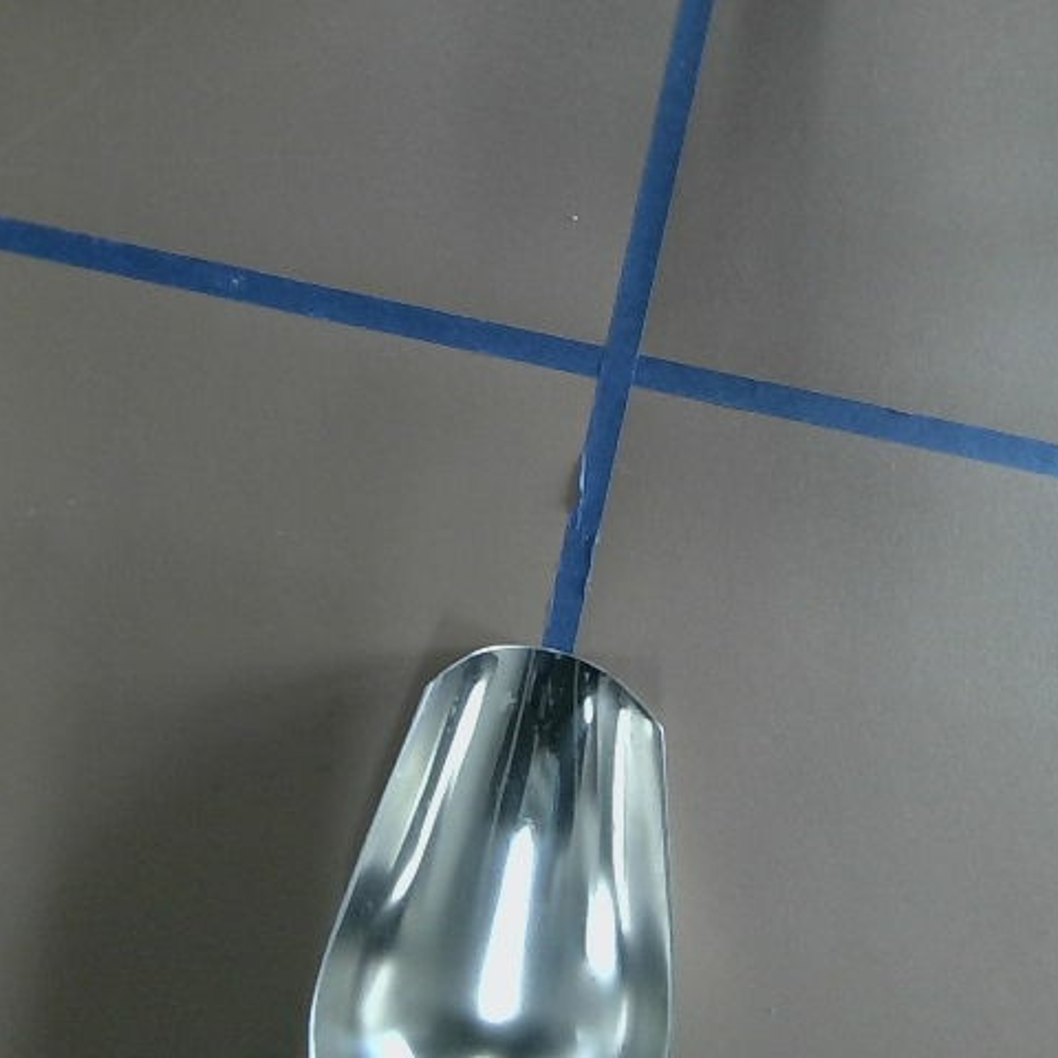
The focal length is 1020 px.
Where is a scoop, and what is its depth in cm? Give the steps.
Position in the image: (503, 931)
Edges: (362, 851), (664, 851)
Apparent span = 664 - 362 = 302 px
Actual span ≈ 8.8 cm
Distance from the camera = focal length × actual span / apparent span = 1020 × 8.8 / 302 = 29.7 cm
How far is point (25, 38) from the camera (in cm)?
30.3
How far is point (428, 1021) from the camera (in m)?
0.281
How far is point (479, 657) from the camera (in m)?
0.301
